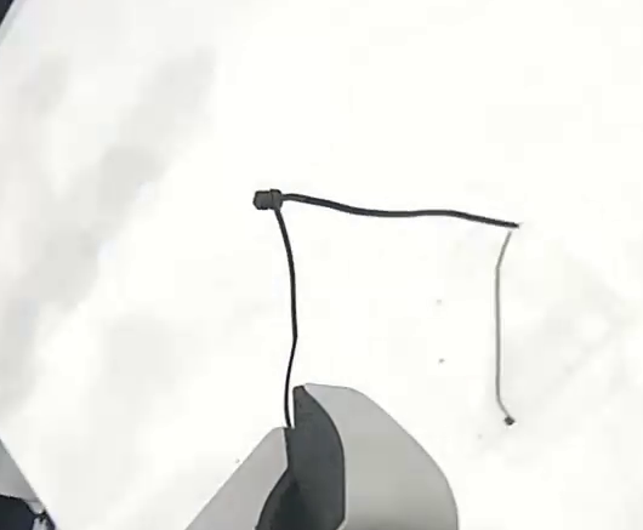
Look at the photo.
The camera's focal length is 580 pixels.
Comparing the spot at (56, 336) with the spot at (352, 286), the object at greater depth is the spot at (56, 336).
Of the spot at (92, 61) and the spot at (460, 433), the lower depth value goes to the spot at (460, 433).
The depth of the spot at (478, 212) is 12.5 inches.
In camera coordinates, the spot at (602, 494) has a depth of 10.6 inches.
